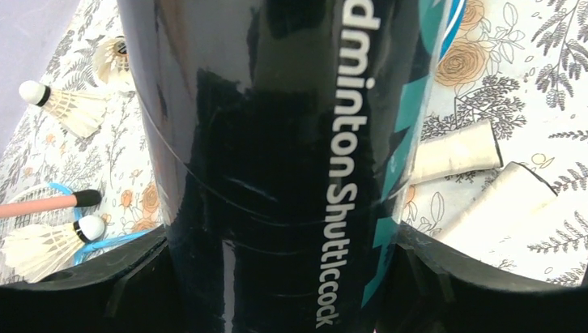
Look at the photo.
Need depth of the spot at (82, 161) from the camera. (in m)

0.437m

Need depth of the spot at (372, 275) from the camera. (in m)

0.087m

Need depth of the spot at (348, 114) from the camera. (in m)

0.061m

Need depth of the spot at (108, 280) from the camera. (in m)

0.071m

